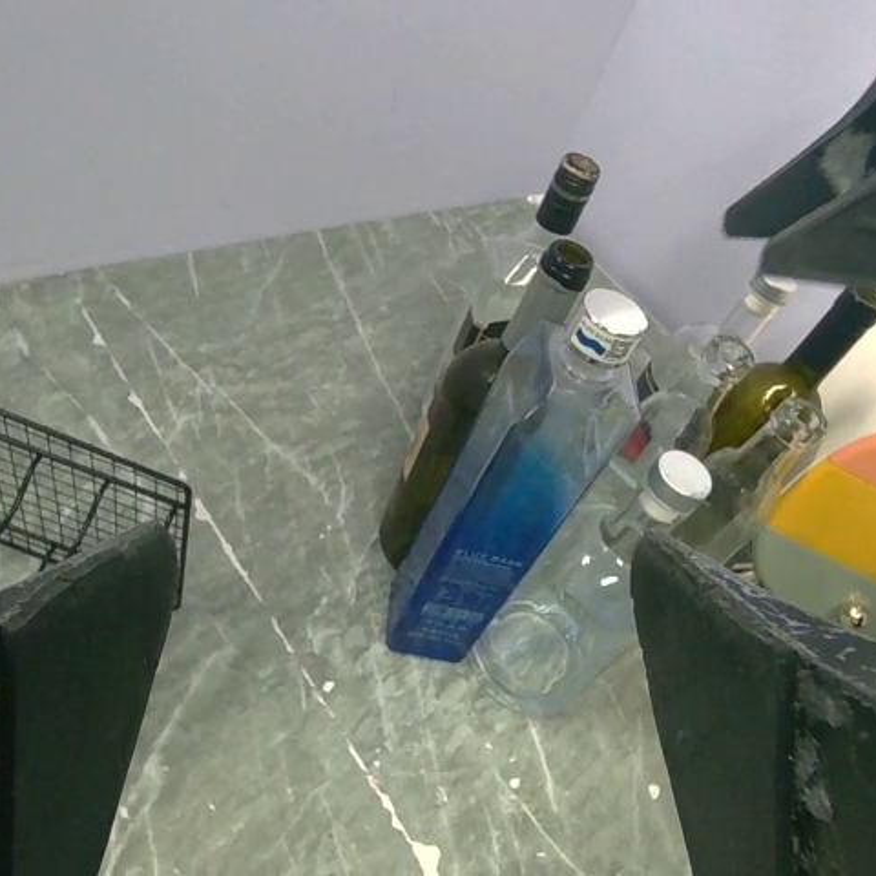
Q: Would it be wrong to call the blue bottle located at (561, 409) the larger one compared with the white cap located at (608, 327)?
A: No
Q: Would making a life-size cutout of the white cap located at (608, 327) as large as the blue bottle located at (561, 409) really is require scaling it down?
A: No
